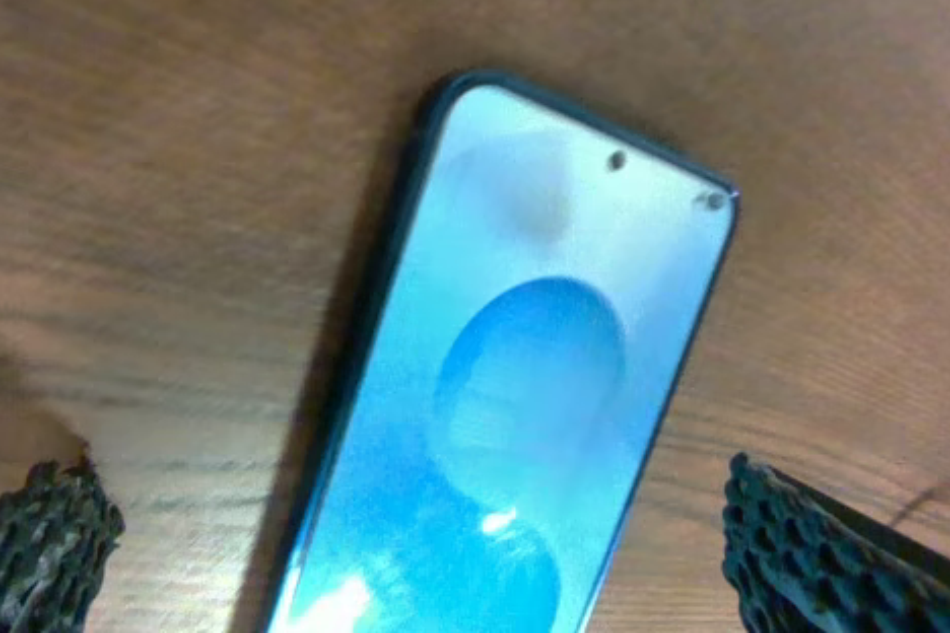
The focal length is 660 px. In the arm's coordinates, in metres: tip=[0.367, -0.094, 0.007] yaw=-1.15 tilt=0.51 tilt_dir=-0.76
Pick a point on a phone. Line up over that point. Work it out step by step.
Phone: at (551, 254)
Spot straight below the gripper: (376, 458)
Error right in the picture ≈ 0.031 m
Error up in the picture ≈ 0.031 m
Picture right, in the arm's axes = (cos(yaw), sin(yaw)) = (cos(-1.15), sin(-1.15)) = (0.408, -0.913)
Picture up, in the arm's axes = (-sin(yaw), cos(yaw)) = (0.913, 0.408)
Move = error right · picture right + error up · picture up = 0.031 · (0.408, -0.913) + 0.031 · (0.913, 0.408) = (0.041, -0.016) m
Goal = tip + move = (0.367, -0.094) + (0.041, -0.016) = (0.408, -0.110) m
Length of the move = √(0.041² + (-0.016)²) = 0.044 m
Lined up before moving (within 0.02 m)? 0.044 ≥ 0.02, so no
